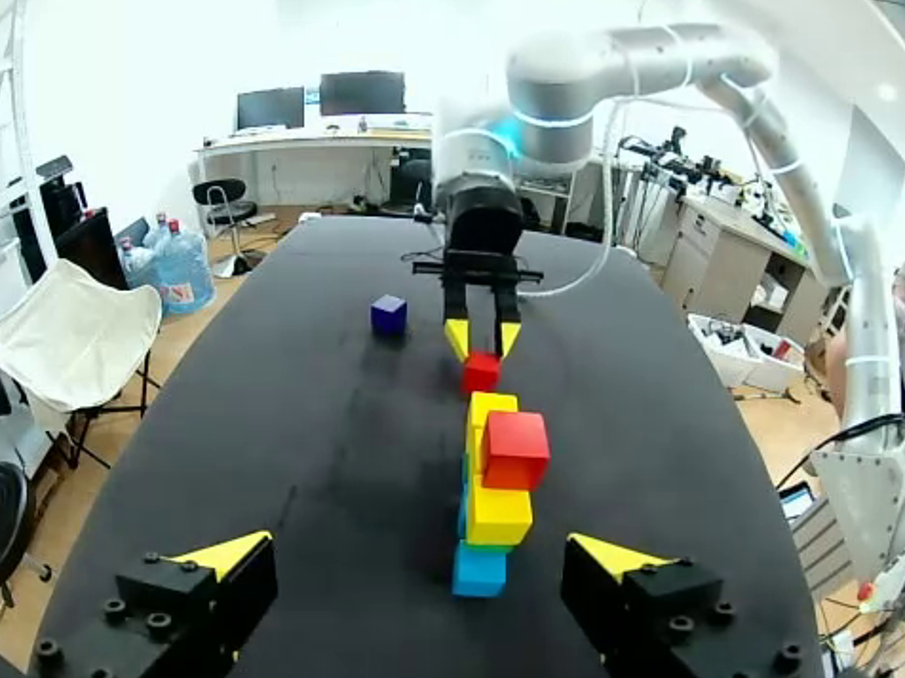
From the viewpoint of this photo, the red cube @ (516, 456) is 0.19 metres away.
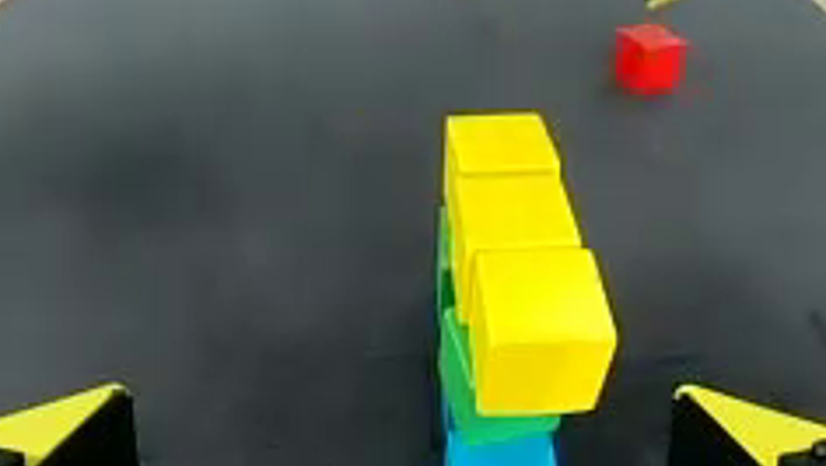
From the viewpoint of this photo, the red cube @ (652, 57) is 0.42 metres away.
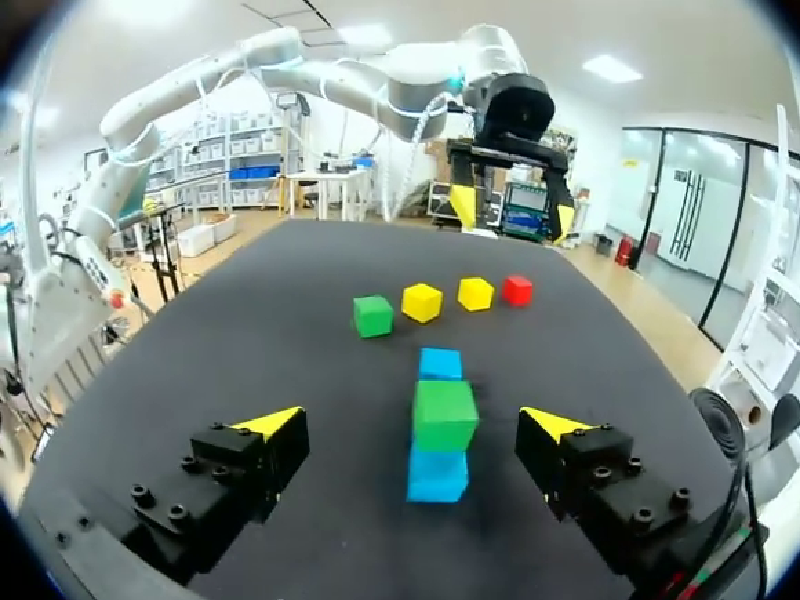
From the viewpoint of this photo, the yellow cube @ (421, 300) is 0.31 metres away.
